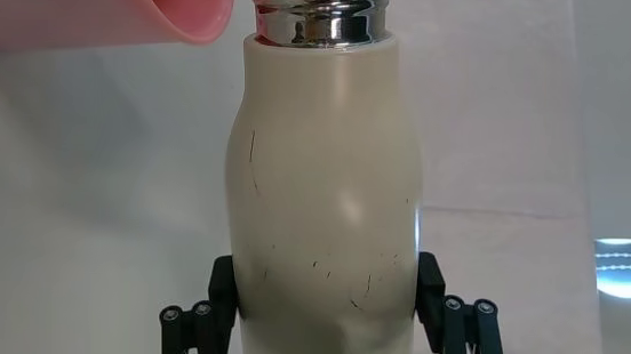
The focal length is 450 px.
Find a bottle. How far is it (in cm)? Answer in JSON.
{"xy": [322, 165], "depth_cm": 13.0}
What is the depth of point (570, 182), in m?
0.519
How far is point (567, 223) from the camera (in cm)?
51.9
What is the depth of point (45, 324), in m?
0.174
